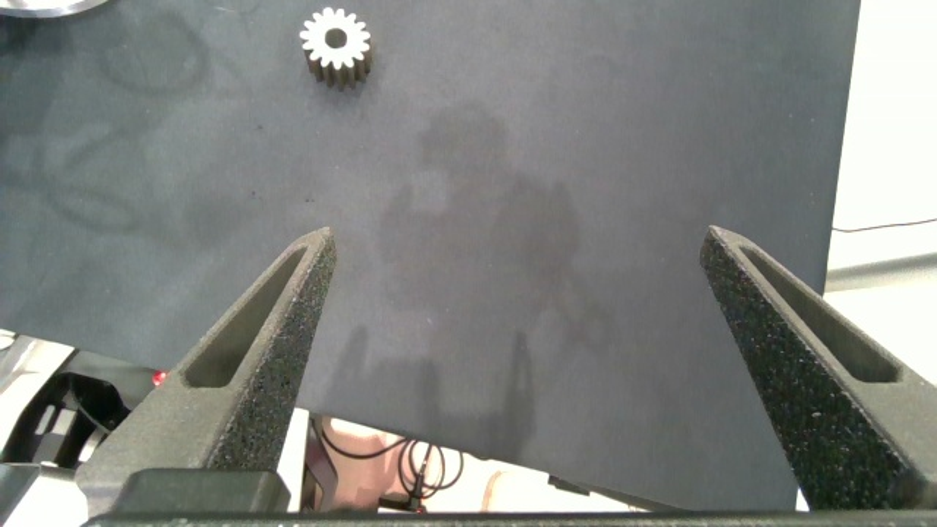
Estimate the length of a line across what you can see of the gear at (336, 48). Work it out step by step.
Actual size ≈ 4.0 cm
Opposite edges: (307, 57), (369, 39)
Size in the image = √((369 − 307)² + (57 − 39)²) = 65 px
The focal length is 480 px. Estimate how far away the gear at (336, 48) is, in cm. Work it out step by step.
Distance = focal length × actual size ÷ size in the image = 480 × 4.0 ÷ 65 = 29.5 cm
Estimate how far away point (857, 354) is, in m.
0.09
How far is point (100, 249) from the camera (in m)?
0.28
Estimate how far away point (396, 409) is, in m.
0.30
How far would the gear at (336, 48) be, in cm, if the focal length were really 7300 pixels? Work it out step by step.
Distance = focal length × actual size ÷ size in the image = 7300 × 4.0 ÷ 65 = 449.2 cm
